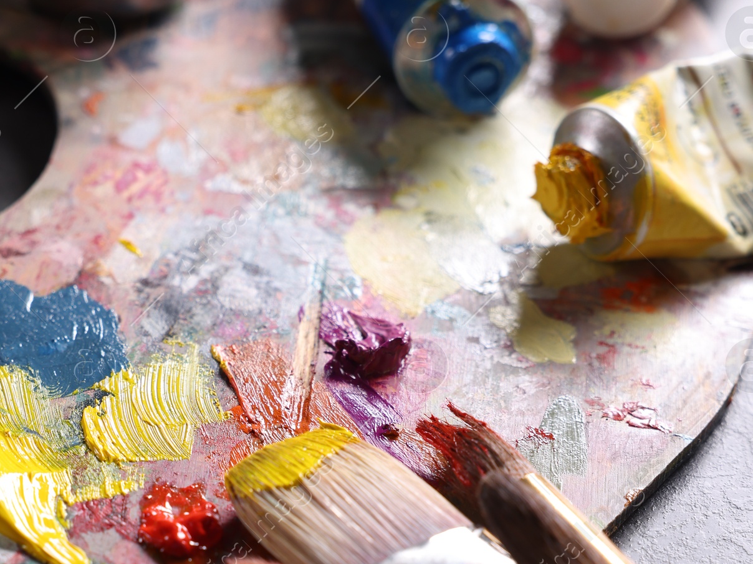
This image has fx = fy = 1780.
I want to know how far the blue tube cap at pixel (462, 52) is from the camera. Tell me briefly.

Maybe 29.6 cm.

